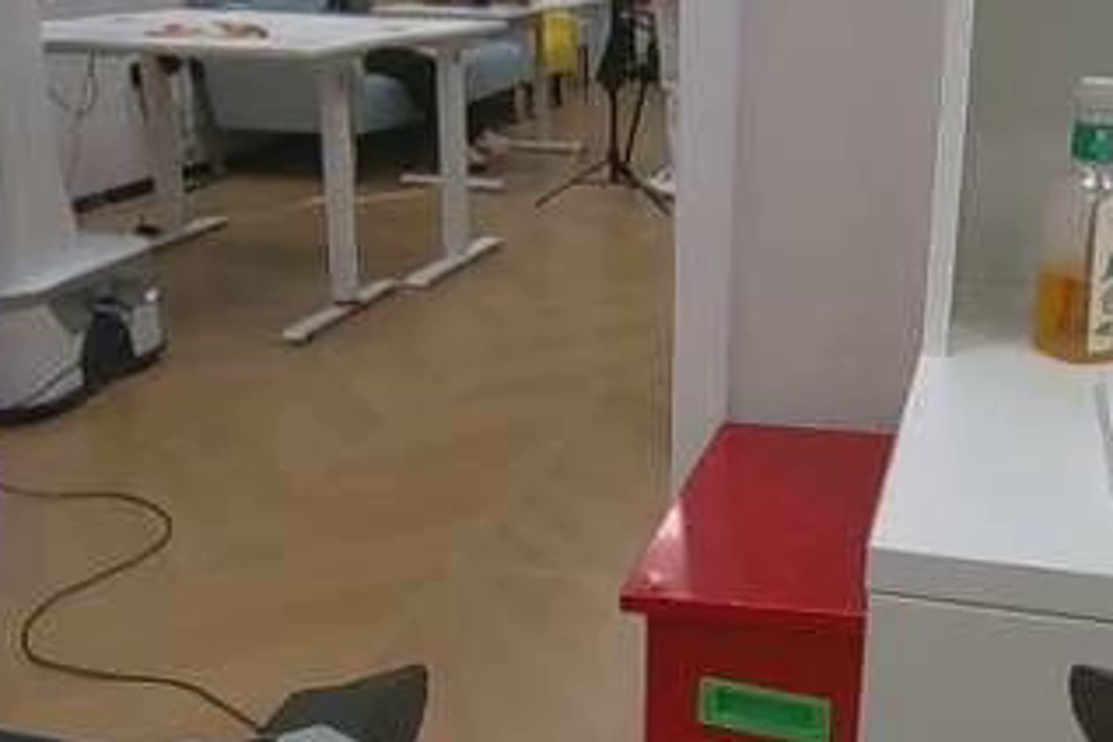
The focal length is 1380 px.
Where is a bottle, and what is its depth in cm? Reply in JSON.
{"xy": [1090, 236], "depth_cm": 96.8}
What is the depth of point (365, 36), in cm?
368.5
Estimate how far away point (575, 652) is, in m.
2.056
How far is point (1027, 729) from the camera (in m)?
0.711
